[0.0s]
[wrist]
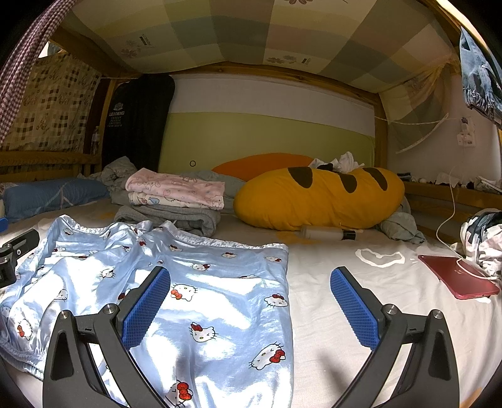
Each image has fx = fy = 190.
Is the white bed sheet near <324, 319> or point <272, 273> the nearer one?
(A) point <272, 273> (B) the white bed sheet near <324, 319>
B

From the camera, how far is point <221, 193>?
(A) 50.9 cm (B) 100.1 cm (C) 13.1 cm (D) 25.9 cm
A

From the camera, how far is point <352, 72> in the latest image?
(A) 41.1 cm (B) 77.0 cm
B

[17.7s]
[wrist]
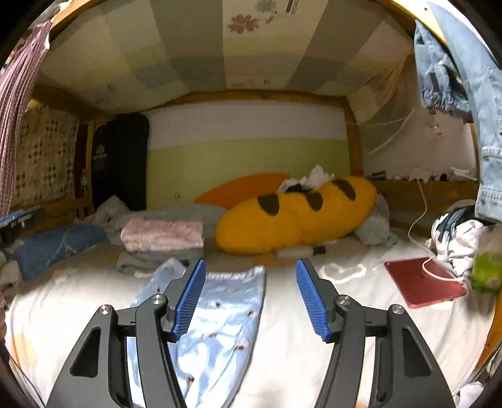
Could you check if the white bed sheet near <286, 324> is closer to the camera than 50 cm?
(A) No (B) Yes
B

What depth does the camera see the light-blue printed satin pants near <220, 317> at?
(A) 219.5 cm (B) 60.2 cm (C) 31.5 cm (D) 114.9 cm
C

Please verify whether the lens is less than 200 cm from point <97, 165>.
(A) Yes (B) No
A

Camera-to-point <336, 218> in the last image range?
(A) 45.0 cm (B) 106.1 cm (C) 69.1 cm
C

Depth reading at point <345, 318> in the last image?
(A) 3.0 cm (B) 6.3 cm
B

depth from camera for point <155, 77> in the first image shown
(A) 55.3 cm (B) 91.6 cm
B

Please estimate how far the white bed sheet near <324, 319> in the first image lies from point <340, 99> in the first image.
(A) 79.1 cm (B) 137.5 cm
B

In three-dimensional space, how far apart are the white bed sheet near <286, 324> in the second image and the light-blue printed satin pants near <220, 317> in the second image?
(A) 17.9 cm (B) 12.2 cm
B

